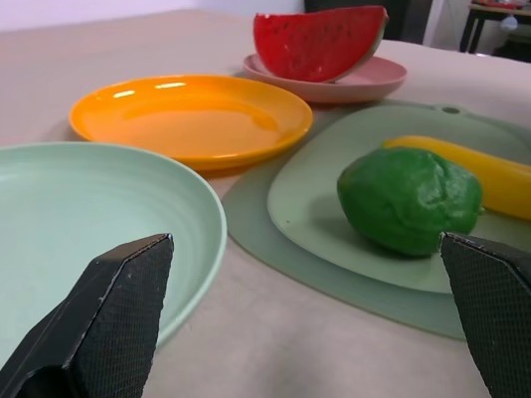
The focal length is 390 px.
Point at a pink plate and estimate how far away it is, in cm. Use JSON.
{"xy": [349, 92], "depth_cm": 38.4}
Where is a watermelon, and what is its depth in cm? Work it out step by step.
Pixel: (318, 46)
Opposite edges: (257, 50), (379, 41)
Span in the image = sqrt((379 - 257)^2 + (50 - 41)^2) = 122 px
Physical span: about 13.7 cm
Distance = focal length * physical span / span in the image = 390 * 13.7 / 122 = 43.8 cm
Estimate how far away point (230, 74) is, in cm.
49.3
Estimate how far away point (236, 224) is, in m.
0.22
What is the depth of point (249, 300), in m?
0.17
